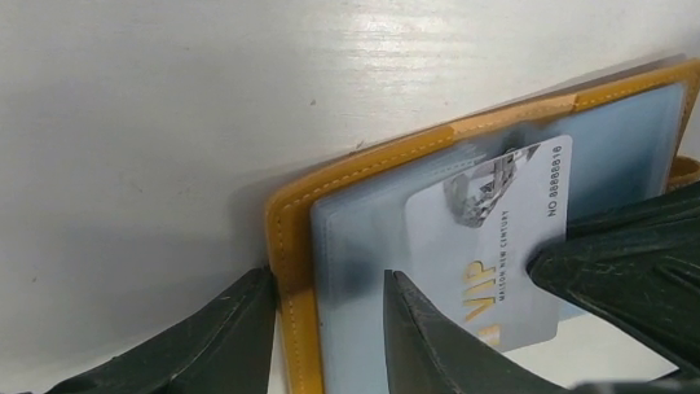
Q1. Which thirds line would the pale credit card at (485, 217) have to cross the centre of the frame to reach: right or left?
(a) left
(b) right
A1. (a)

Q2. Sliding the pale credit card at (485, 217) straight sideways out of the frame, which way is the longer trip, right or left?
(a) left
(b) right
A2. (a)

